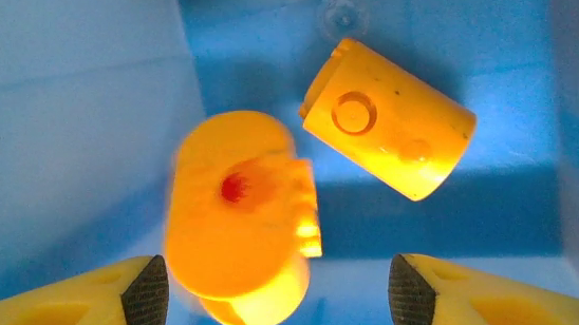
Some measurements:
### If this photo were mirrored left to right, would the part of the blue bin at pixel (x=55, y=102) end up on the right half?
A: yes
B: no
A

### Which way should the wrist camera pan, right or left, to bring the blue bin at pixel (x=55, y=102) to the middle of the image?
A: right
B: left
B

